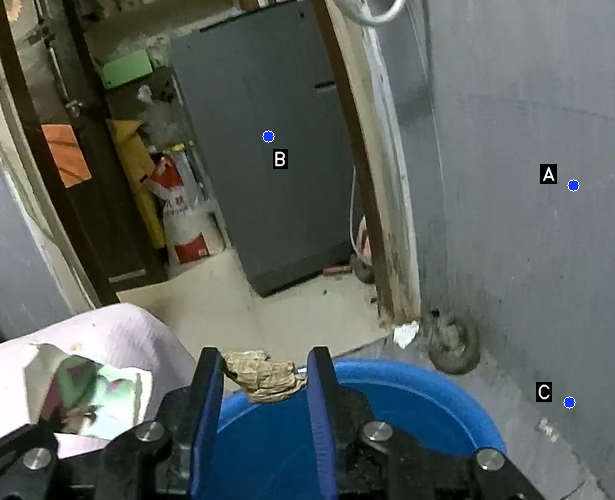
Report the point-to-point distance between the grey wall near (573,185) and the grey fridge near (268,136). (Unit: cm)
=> 79.1 centimeters.
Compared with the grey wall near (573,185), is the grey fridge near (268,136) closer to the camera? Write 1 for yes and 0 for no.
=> 0
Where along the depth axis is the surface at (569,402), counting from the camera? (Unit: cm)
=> 51.4 centimeters.
